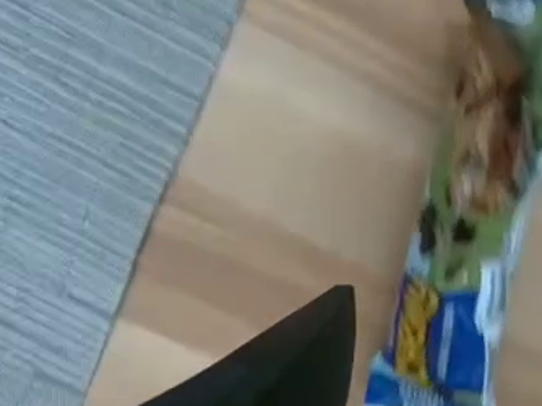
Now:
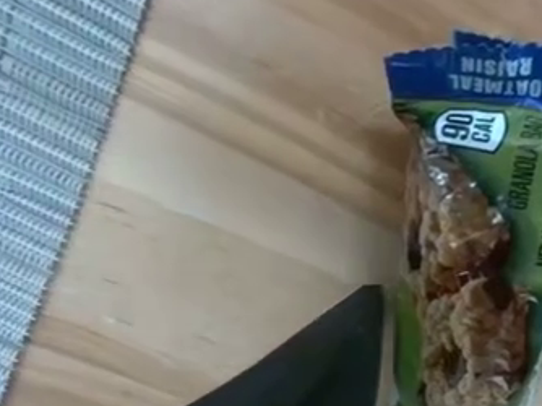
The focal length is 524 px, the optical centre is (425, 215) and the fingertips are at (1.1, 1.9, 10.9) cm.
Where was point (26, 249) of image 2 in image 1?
[167, 125]
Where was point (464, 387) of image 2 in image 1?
[480, 183]
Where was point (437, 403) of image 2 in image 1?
[457, 192]
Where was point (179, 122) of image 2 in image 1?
[280, 38]
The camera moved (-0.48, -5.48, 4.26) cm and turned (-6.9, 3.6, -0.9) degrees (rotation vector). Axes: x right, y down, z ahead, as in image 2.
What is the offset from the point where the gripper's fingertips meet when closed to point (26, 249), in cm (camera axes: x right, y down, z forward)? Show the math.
Match in image 1: (167, 125)
Lens distortion: small
Corrected for the turn = (167, 125) rotated by (6.9, -3.6, 0.9) degrees = (118, 49)
Parallax in y = 49 - 249 = -200 px
Pixels from centre = 49 - 215 = -166 px
Depth = (focal length * move down - pixels from centre * move ahead) / parallax = (524 * (-5.48) - (-166) * 4.26) / (-200) = (-2871.52 - (-707.16)) / (-200) = -2164.36 / (-200) = 10.8 cm
Right of the camera = (x - centre x) * depth / focal length = (26 - 425) * 10.8 / 524 = -8.2 cm
Down from the camera = (y - centre y) * depth / focal length = (249 - 215) * 10.8 / 524 = 0.7 cm
Offset = (right, down, depth) - fingertips = (-8.2, 0.7, 10.8) - (1.1, 1.9, 10.9) = (-9.3, -1.2, -0.1) cm
Would closing now pinch that exact spot? no
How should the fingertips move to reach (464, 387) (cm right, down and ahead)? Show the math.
Match in image 1: (480, 183)
Lens distortion: small
Corrected for the turn = (480, 183) rotated by (6.9, -3.6, 0.9) degrees = (448, 120)
Parallax in y = 120 - 387 = -267 px
Pixels from centre = 120 - 215 = -95 px
Depth = (focal length * move down - pixels from centre * move ahead) / parallax = (524 * (-5.48) - (-95) * 4.26) / (-267) = (-2871.52 - (-404.7)) / (-267) = -2466.82 / (-267) = 9.2 cm
Right of the camera = (x - centre x) * depth / focal length = (464 - 425) * 9.2 / 524 = 0.7 cm
Down from the camera = (y - centre y) * depth / focal length = (387 - 215) * 9.2 / 524 = 3.0 cm
Offset = (right, down, depth) - fingertips = (0.7, 3.0, 9.2) - (1.1, 1.9, 10.9) = (-0.4, 1.1, -1.7) cm
Would closing now pinch that exact spot? yes
